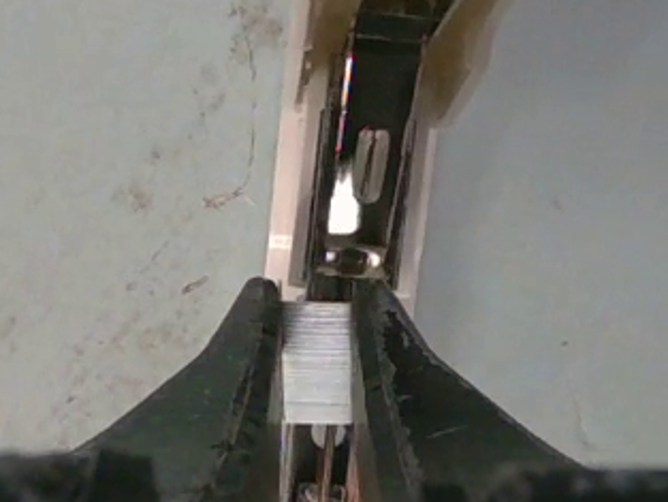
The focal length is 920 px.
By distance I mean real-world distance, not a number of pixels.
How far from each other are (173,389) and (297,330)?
0.052 m

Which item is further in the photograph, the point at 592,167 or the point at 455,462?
the point at 592,167

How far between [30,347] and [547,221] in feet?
0.351

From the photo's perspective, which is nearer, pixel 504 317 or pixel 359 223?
pixel 359 223

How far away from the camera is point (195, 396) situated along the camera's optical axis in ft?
0.317

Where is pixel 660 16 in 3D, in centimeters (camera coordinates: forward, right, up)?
(17.9, 6.4, 4.6)

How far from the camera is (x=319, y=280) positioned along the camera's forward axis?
16.0cm

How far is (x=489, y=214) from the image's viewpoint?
0.185 m

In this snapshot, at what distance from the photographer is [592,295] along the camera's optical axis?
0.622 feet

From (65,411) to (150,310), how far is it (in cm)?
2.8

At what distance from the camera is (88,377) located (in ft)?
0.616

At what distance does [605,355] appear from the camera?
192 mm

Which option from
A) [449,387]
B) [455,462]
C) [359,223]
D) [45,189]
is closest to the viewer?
[455,462]

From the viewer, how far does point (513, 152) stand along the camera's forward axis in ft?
0.600

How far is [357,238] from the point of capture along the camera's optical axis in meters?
0.160

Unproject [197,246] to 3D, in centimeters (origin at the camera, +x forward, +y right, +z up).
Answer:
(18.3, -2.7, 0.1)

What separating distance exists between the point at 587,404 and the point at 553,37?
0.249 feet

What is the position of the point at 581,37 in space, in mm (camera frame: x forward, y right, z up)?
(179, 49, 42)

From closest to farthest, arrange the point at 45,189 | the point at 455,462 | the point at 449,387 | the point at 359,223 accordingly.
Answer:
the point at 455,462 < the point at 449,387 < the point at 359,223 < the point at 45,189

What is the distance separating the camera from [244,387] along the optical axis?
99mm

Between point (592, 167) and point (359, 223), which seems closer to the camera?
point (359, 223)

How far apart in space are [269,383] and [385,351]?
0.015 metres

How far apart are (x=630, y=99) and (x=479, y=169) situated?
3.3cm
